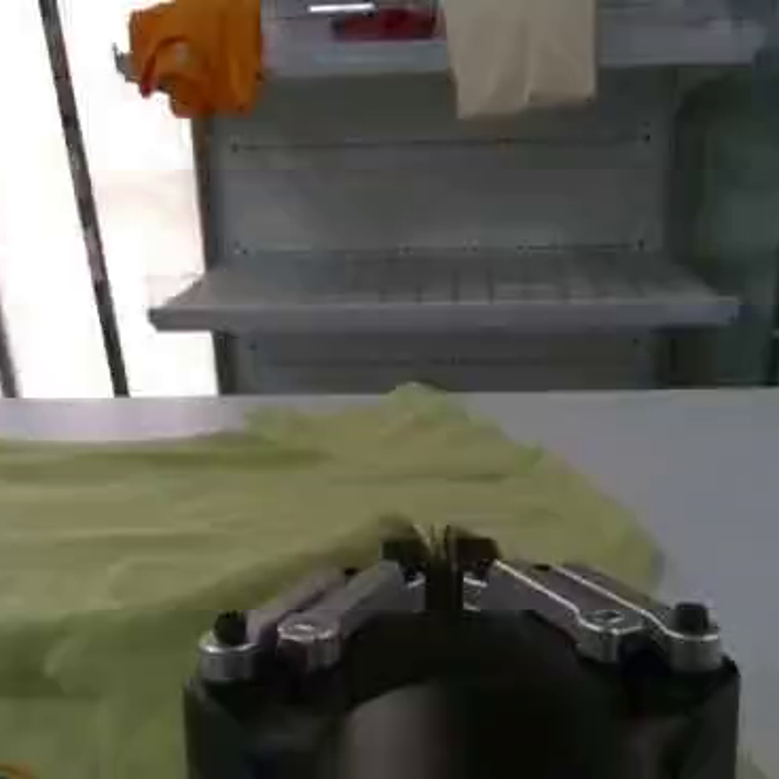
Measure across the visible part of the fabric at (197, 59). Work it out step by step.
Actual span ≈ 18.4 cm
Edge pixels: (132, 59), (261, 59)
Span in the image = 261 − 132 = 129 px
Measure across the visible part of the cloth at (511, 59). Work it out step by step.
Actual span ≈ 19.4 cm
Edge pixels: (451, 59), (595, 59)
Span in the image = 595 − 451 = 144 px
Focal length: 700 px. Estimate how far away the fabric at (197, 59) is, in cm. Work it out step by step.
Distance from the camera = focal length × actual span ÷ span in the image = 700 × 18.4 ÷ 129 = 99.8 cm
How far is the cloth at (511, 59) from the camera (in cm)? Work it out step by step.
Distance from the camera = focal length × actual span ÷ span in the image = 700 × 19.4 ÷ 144 = 94.3 cm
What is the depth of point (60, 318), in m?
1.773
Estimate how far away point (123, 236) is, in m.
1.667
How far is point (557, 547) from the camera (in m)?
0.351
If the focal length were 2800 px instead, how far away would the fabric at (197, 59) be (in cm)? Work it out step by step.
Distance from the camera = focal length × actual span ÷ span in the image = 2800 × 18.4 ÷ 129 = 399.4 cm
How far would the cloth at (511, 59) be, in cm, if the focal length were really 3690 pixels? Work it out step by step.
Distance from the camera = focal length × actual span ÷ span in the image = 3690 × 19.4 ÷ 144 = 497.1 cm
